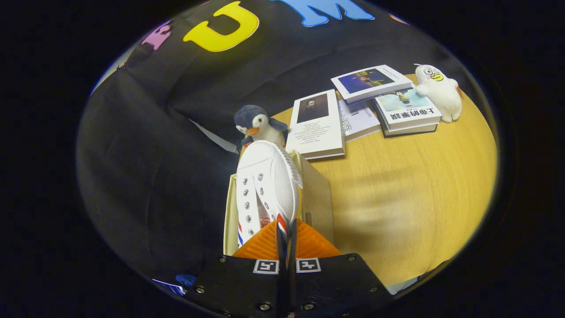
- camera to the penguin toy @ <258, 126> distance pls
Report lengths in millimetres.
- 405 millimetres.
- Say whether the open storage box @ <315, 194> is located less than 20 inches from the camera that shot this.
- yes
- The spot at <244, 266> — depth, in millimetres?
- Looks like 61 millimetres.
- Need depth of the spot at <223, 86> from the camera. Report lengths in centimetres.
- Depth: 60.9 centimetres.
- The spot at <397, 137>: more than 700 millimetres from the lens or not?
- no
